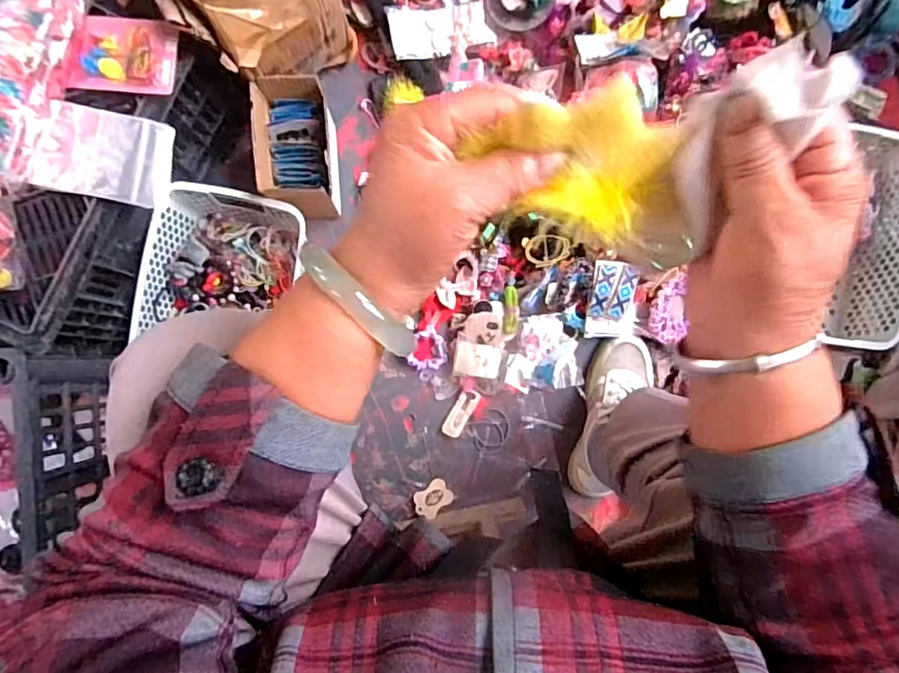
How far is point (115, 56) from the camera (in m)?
0.559
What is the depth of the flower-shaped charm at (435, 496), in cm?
78.6
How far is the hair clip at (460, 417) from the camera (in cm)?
78.7
